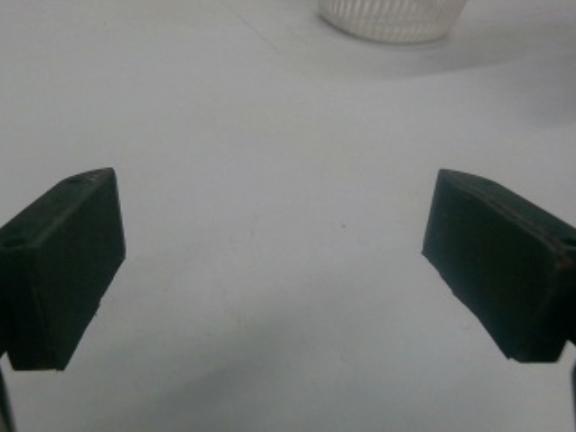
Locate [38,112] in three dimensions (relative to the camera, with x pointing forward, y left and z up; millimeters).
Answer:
(194, 131, 55)

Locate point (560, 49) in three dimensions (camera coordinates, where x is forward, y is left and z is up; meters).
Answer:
(0.378, -0.250, 0.154)

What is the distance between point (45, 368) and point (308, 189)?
138mm

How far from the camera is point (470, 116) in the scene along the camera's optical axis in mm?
265

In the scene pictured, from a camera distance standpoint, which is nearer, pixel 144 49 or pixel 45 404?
pixel 45 404

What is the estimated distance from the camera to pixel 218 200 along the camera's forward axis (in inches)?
6.81

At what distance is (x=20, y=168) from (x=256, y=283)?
4.69 inches

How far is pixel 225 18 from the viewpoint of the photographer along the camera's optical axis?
31.7cm

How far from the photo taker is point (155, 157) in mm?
186

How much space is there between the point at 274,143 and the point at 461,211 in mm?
131

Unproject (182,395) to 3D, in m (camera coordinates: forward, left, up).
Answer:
(0.115, 0.032, -0.054)

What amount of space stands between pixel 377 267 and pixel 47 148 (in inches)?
6.32

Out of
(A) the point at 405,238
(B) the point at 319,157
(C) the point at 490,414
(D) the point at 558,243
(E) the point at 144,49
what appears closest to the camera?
(D) the point at 558,243

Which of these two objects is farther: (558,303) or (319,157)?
(319,157)

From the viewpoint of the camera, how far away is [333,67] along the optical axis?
283 mm

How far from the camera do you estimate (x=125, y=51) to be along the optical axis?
0.25 meters

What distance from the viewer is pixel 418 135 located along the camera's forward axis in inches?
9.34

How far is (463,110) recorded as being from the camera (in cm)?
26.9

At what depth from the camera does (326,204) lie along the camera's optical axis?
0.18 metres

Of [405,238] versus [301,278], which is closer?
[301,278]

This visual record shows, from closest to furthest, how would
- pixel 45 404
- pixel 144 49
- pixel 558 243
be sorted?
pixel 558 243 < pixel 45 404 < pixel 144 49

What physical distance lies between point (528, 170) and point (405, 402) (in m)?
0.17

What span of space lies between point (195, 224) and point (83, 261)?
0.09 meters
